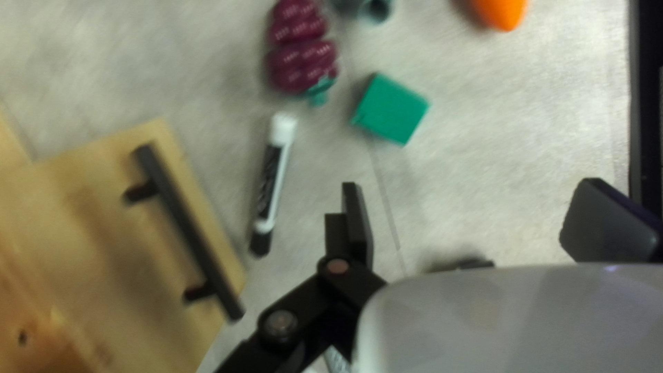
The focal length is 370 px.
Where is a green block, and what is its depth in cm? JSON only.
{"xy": [392, 108], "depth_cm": 23.6}
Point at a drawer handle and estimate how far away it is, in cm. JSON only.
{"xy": [190, 235], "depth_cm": 23.2}
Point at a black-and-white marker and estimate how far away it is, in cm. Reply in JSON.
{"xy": [272, 185], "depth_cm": 28.4}
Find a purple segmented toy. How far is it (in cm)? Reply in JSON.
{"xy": [301, 46], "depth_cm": 22.1}
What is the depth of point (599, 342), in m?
0.070
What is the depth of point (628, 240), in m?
0.123
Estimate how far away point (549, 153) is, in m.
0.263
